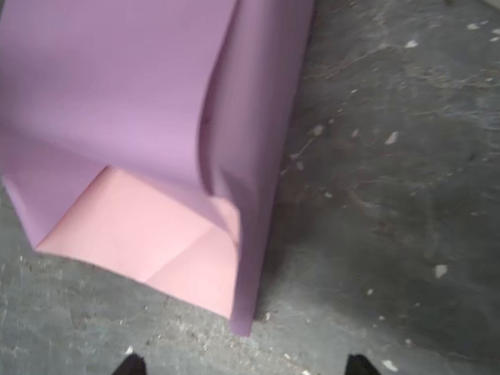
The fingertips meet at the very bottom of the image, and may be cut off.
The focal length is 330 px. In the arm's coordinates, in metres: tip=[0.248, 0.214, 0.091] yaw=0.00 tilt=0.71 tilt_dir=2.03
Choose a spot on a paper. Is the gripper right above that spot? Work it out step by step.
Paper: at (149, 46)
Going straight down, the gripper lands at: (301, 309)
Gap right in the picture ≈ -0.035 m
Gap up in the picture ≈ 0.099 m
Picture right, in the arm's axes = (cos(yaw), sin(yaw)) = (cos(0.00), sin(0.00)) = (1.000, 0.000)
Picture up, in the arm's axes = (-sin(yaw), cos(yaw)) = (0.000, 1.000)
Move = gap right * picture right + gap up * picture up = -0.035 * (1.000, 0.000) + 0.099 * (0.000, 1.000) = (-0.035, 0.099) m
New position = tip + move = (0.248, 0.214) + (-0.035, 0.099) = (0.213, 0.313) m
Length of the move = sqrt((-0.035)^2 + 0.099^2) = 0.105 m
Lined up (within 0.02 m)? 0.105 >= 0.02, so no
